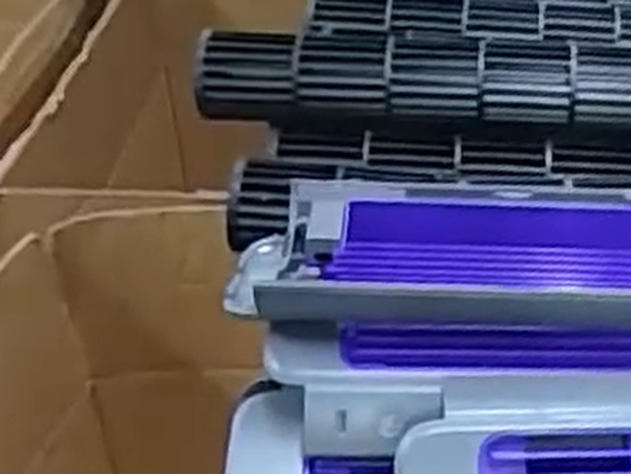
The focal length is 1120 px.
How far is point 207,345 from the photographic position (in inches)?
39.99

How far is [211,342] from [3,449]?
20.4 centimetres

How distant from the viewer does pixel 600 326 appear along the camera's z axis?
0.38m

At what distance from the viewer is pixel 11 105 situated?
1113 mm

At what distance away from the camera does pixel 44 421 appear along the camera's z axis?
0.93 meters

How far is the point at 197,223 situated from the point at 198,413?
0.21m

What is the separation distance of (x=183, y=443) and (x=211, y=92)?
1.947ft

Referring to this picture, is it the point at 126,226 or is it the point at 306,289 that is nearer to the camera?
the point at 306,289

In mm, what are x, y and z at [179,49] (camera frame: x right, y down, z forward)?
(-146, -208, 1277)

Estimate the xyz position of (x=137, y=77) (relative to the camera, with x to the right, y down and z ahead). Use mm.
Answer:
(-196, -181, 1315)

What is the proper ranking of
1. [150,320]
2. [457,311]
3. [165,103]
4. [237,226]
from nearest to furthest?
1. [457,311]
2. [237,226]
3. [150,320]
4. [165,103]

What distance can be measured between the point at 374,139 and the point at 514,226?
5.12 inches

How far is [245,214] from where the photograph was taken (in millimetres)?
520

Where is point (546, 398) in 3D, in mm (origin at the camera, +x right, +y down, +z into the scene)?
(77, 54, 369)

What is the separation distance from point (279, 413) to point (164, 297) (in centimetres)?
58.7

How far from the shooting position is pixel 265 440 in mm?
406

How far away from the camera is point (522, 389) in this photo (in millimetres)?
375

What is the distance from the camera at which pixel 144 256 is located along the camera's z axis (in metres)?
0.96

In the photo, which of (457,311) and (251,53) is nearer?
(457,311)

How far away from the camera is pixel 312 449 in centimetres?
39.5

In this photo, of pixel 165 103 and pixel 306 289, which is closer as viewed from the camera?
pixel 306 289

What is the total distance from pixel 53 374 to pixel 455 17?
19.04 inches

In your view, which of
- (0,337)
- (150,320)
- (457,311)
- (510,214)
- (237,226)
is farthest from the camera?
(150,320)
